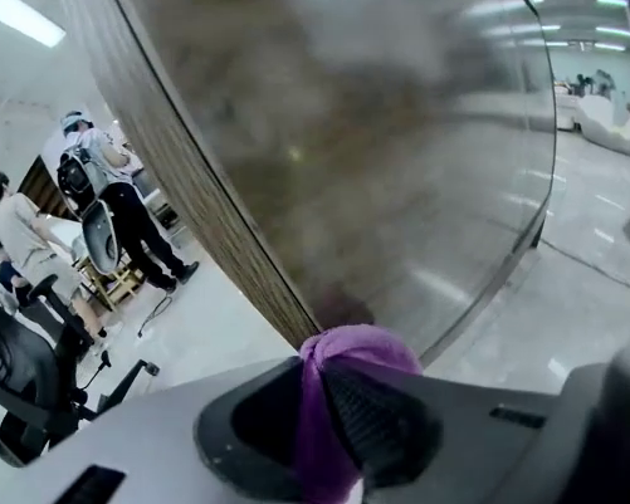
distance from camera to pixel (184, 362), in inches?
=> 24.9
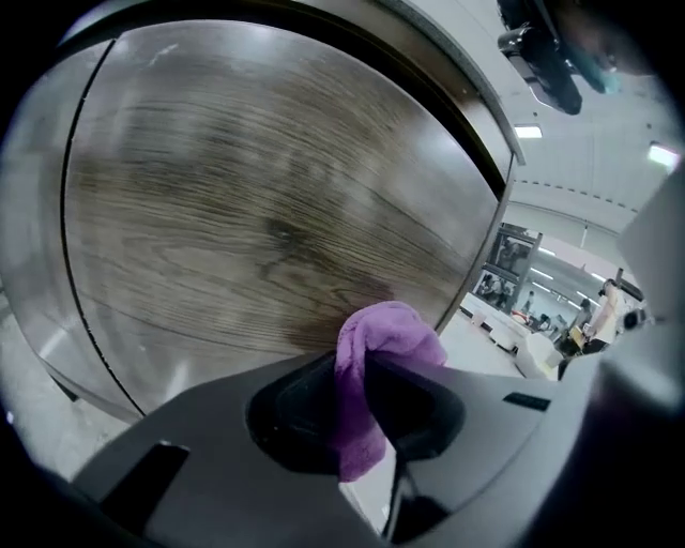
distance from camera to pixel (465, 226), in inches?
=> 4.9
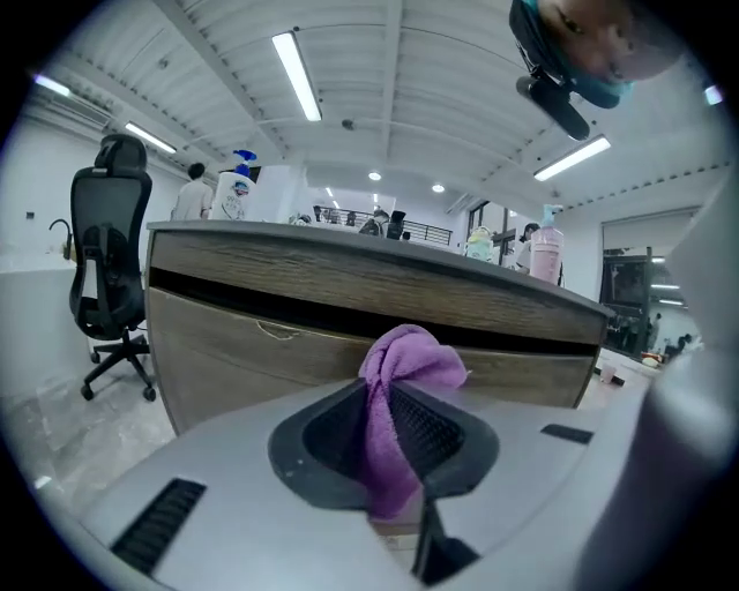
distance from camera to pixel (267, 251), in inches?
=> 5.9
